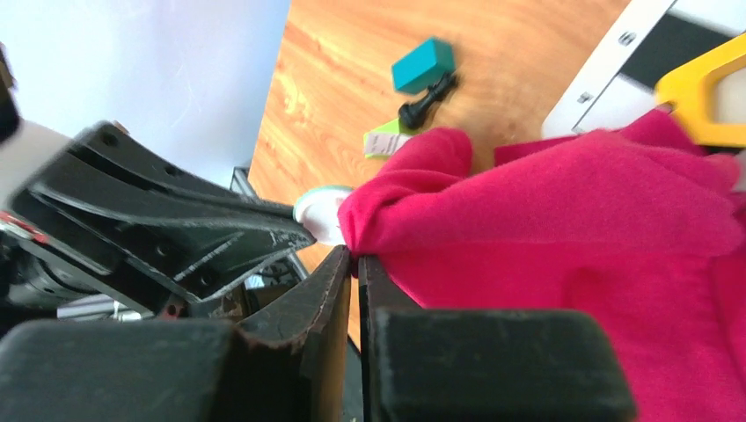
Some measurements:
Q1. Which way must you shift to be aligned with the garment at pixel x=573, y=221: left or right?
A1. right

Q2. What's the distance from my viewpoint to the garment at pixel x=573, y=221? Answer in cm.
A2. 15.1

